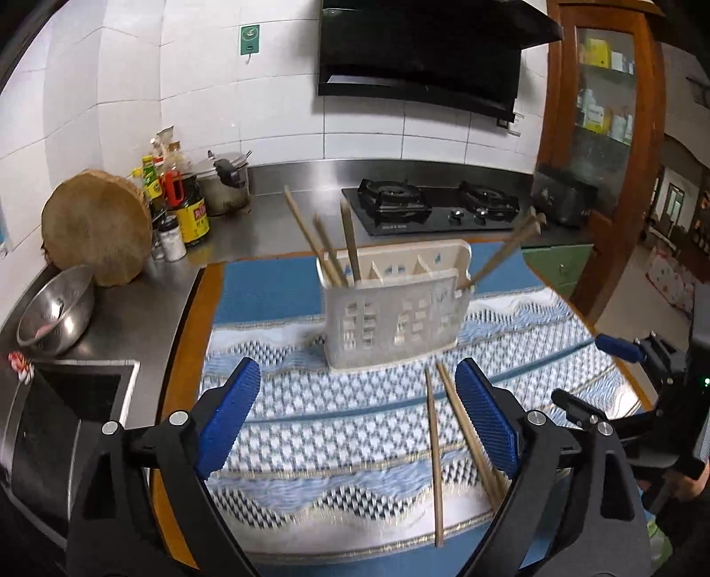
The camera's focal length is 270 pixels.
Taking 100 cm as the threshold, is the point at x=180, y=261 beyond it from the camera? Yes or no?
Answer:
No
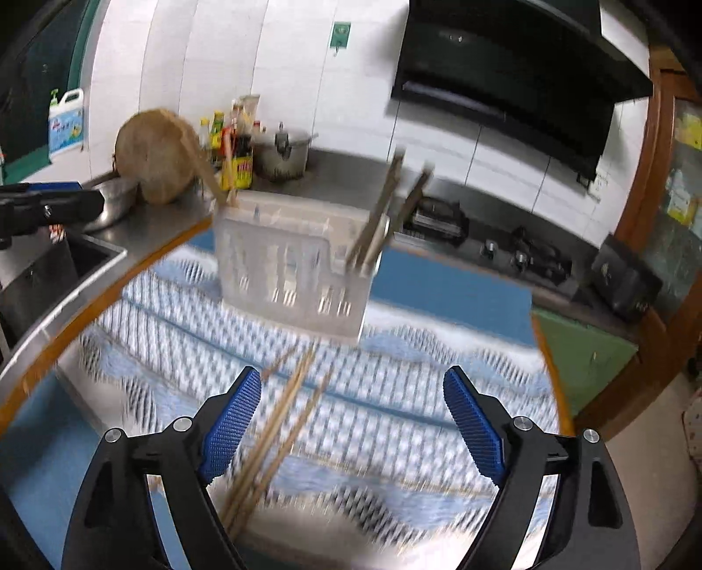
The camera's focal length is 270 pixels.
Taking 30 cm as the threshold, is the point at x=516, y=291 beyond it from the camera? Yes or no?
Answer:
Yes
